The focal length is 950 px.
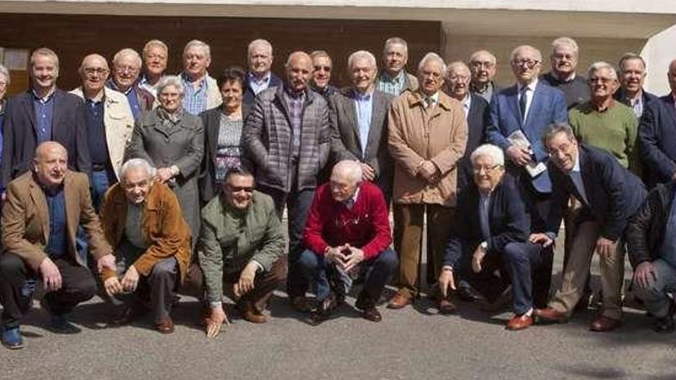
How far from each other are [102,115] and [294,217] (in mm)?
1537

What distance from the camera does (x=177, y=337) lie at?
5900mm

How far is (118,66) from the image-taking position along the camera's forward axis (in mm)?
6927

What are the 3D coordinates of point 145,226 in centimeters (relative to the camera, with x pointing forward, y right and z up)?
(604, -122, -23)

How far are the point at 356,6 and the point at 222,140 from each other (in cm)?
438

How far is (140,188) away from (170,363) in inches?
46.3

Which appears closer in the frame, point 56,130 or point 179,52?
point 56,130

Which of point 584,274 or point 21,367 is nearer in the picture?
point 21,367

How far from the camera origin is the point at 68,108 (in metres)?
6.61

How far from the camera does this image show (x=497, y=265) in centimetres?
652

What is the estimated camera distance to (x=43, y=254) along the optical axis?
580cm

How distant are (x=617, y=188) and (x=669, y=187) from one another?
0.32 meters

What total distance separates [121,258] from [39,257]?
56cm

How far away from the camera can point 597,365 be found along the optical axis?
5460mm

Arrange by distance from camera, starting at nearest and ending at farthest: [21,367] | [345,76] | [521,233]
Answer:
[21,367]
[521,233]
[345,76]

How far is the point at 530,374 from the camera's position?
5282mm

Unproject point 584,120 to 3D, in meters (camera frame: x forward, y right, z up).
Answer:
(6.63, 1.72, 0.49)

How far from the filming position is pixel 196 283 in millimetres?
6202

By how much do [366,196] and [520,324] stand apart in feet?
4.28

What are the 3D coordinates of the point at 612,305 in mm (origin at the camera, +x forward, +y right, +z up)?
(6239, 1807, -759)

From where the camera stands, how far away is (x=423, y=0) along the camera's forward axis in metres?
10.5

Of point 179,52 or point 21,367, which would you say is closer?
point 21,367

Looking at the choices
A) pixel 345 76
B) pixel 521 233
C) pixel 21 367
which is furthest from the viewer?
pixel 345 76
